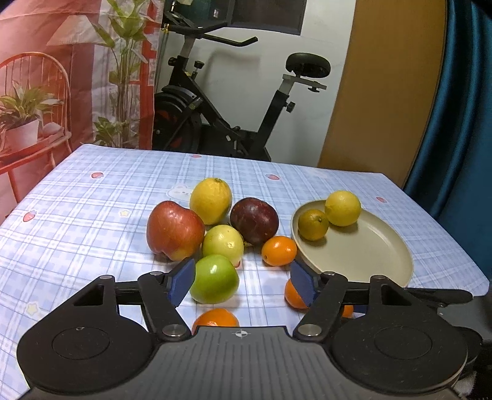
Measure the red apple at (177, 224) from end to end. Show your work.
True size ≈ 5.2 cm
Opposite edges: (164, 255), (185, 208)
Size in the image = √((185 − 164)² + (255 − 208)²) = 51 px
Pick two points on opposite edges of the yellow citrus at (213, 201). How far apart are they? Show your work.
True size ≈ 5.1 cm
Opposite edges: (197, 184), (226, 215)
Size in the image = √((226 − 197)² + (215 − 184)²) = 42 px
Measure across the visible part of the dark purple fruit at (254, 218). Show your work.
True size ≈ 5.6 cm
Opposite edges: (239, 200), (270, 238)
Size in the image = √((270 − 239)² + (238 − 200)²) = 49 px
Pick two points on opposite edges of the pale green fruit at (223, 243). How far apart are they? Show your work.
True size ≈ 4.2 cm
Opposite edges: (205, 237), (244, 250)
Size in the image = √((244 − 205)² + (250 − 237)²) = 41 px
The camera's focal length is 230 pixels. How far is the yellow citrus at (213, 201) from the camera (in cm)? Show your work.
Distance = focal length × true size ÷ size in the image = 230 × 5.1 ÷ 42 = 27.9 cm
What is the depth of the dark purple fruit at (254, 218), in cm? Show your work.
Distance = focal length × true size ÷ size in the image = 230 × 5.6 ÷ 49 = 26.3 cm
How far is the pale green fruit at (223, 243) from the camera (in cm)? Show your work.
Distance = focal length × true size ÷ size in the image = 230 × 4.2 ÷ 41 = 23.6 cm
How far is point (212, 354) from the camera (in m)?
0.049
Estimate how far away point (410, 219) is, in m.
0.396
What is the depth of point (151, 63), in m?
0.819
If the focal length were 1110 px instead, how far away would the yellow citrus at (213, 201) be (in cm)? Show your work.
Distance = focal length × true size ÷ size in the image = 1110 × 5.1 ÷ 42 = 134.8 cm
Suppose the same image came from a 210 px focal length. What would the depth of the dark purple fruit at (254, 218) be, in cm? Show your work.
Distance = focal length × true size ÷ size in the image = 210 × 5.6 ÷ 49 = 24.0 cm
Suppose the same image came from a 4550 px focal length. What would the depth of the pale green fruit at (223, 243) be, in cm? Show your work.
Distance = focal length × true size ÷ size in the image = 4550 × 4.2 ÷ 41 = 466.1 cm
